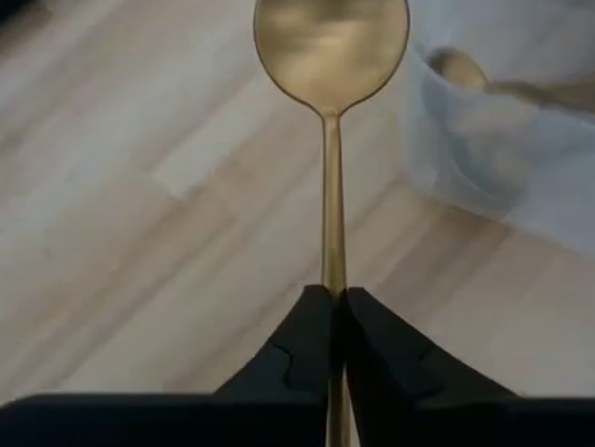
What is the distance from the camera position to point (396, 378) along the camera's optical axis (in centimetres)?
6.3

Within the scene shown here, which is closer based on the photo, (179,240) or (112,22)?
(179,240)

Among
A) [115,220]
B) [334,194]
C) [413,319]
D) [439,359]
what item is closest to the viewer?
[439,359]

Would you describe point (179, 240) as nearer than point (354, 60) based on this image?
No

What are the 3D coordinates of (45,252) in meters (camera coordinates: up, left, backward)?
(-0.013, 0.109, -0.191)

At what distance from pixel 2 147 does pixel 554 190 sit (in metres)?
0.252

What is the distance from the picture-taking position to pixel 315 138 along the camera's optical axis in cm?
20.2

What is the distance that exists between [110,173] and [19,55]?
90mm

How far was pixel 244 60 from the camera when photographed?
0.219 meters

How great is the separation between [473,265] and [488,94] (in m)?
0.082

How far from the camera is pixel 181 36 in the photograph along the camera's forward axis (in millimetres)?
226

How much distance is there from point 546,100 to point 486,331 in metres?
0.110

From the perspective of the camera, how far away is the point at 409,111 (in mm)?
203

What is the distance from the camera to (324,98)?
0.116m

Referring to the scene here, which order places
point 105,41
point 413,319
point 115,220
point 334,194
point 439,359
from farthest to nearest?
point 105,41, point 115,220, point 413,319, point 334,194, point 439,359

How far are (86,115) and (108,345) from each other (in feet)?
0.364

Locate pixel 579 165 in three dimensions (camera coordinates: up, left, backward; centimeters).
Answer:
(2.5, -12.1, -18.8)

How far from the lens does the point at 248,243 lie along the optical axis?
0.612 ft

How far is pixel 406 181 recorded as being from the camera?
0.191 m

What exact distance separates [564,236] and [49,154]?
230 millimetres

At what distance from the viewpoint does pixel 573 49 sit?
20.7cm

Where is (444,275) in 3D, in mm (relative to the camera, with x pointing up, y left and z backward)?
(-21, -59, -176)
